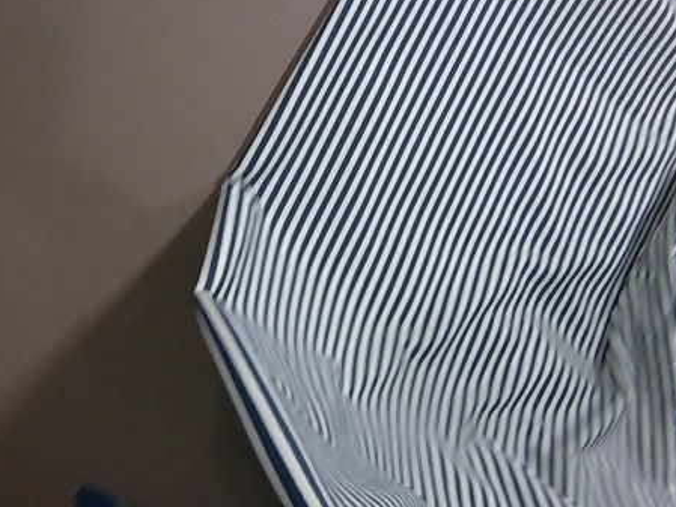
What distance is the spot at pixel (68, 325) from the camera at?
approx. 30.0 cm

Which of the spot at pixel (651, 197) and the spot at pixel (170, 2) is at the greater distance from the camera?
the spot at pixel (651, 197)

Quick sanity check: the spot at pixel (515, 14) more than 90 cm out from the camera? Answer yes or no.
no

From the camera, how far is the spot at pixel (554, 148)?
approx. 39.1 cm

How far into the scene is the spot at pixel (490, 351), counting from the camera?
approx. 37.8 cm

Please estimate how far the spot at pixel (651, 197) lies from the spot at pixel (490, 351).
approx. 13.5 cm

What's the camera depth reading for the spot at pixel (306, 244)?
approx. 33.9 cm

